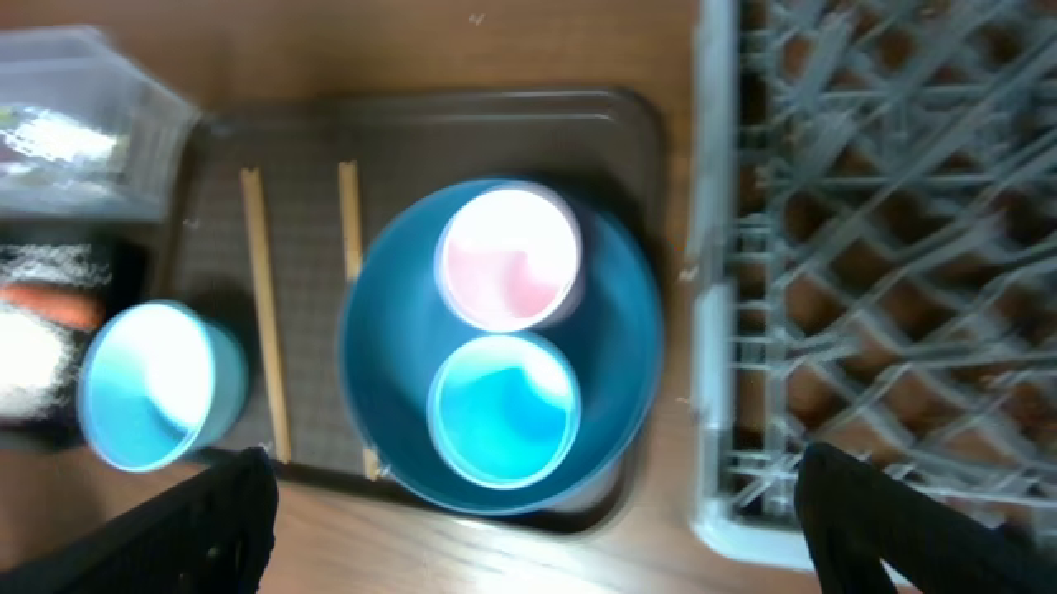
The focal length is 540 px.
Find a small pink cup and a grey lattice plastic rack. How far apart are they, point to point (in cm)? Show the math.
Small pink cup: pixel (512, 245), depth ≈ 30.4 cm
Grey lattice plastic rack: pixel (871, 273), depth ≈ 31.0 cm
Offset across the image ≈ 20.9 cm
Depth offset = 31.0 - 30.4 = 0.6 cm
Total distance = √(offset across the image² + depth offset²) = √(20.9² + 0.6²) = 20.9 cm
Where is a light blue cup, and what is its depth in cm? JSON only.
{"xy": [162, 372], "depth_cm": 43.1}
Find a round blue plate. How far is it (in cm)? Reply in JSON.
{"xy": [402, 330], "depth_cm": 37.3}
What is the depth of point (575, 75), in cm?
38.9
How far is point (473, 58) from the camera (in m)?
0.415
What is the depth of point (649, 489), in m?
0.329
